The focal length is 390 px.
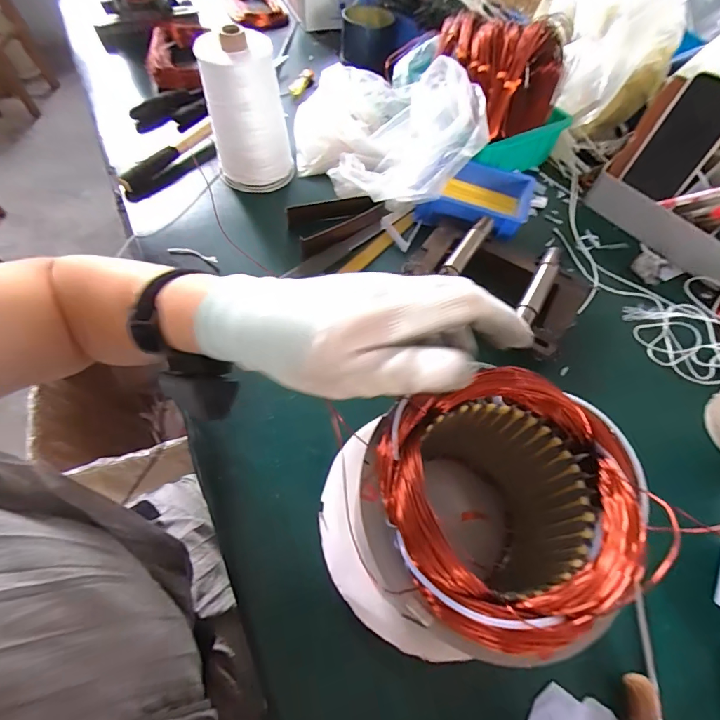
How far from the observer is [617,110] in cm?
57.1

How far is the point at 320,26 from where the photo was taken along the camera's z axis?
2.565 feet

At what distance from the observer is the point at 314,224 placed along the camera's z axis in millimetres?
536

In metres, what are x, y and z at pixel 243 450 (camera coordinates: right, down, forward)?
(-0.112, 0.086, 0.382)

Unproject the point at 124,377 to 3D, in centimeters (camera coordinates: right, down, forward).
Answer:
(-55.5, 4.0, 93.2)

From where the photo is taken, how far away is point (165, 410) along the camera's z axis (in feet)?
3.672

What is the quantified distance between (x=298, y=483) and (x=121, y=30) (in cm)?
95.2

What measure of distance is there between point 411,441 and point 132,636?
8.64 inches

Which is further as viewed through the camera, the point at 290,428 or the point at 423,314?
the point at 290,428

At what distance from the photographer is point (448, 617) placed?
0.185 m

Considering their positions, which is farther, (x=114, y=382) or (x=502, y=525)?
(x=114, y=382)

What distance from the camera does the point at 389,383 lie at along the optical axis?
0.201 metres

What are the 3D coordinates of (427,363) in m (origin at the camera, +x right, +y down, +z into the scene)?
(0.033, 0.001, 0.194)

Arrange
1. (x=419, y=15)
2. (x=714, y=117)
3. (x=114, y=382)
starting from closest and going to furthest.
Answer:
(x=714, y=117) < (x=419, y=15) < (x=114, y=382)

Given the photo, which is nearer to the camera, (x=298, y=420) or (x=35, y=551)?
(x=35, y=551)

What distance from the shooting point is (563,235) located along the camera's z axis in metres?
0.554

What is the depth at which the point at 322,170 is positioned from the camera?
57.7cm

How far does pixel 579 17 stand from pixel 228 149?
0.568 metres

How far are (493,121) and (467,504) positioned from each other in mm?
509

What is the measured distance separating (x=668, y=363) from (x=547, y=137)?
358mm

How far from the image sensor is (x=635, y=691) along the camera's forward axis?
294mm

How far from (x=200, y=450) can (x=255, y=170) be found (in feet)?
1.267

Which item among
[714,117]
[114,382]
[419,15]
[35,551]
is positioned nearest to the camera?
[35,551]
